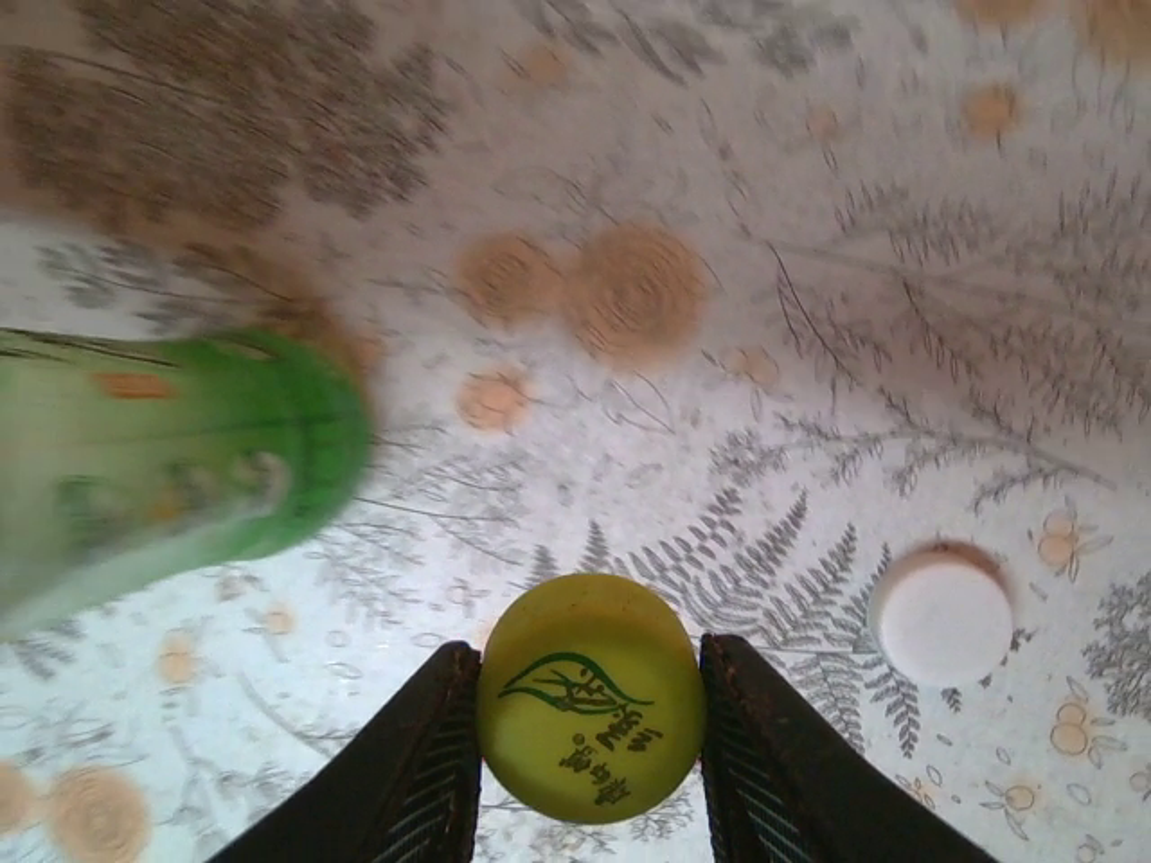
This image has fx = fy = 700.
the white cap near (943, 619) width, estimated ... 1.6 inches.
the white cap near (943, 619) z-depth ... 8.2 inches.
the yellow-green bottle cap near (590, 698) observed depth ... 3.4 inches.
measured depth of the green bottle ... 5.3 inches.
